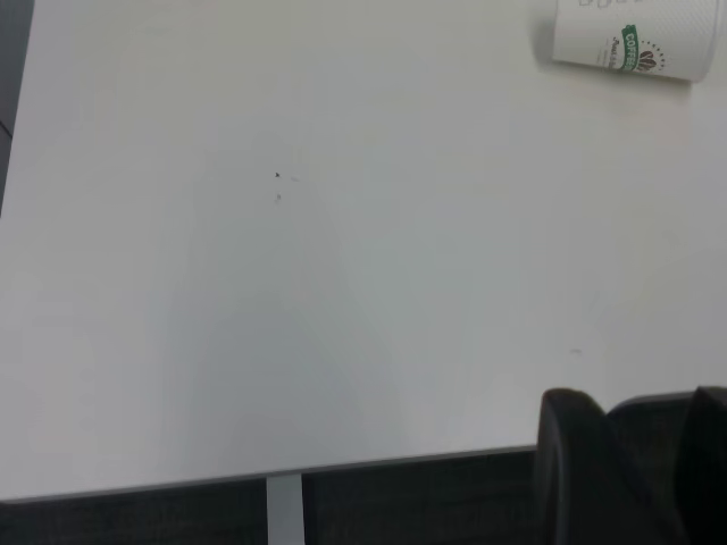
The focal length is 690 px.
Along the camera's viewing axis, the spot at (290, 359) is 20 inches out.
The spot at (473, 299) sits 21 inches from the camera.
Ranking the spot at (245, 168) and the spot at (215, 511) by depth, the farther comes out as the spot at (215, 511).
In camera coordinates, the spot at (267, 243) has a depth of 22 inches.
The spot at (619, 265) appears at a camera distance of 21 inches.
The camera depth at the spot at (142, 233) is 22 inches.
Straight-line distance, the spot at (473, 299) to the spot at (267, 243): 7 inches.
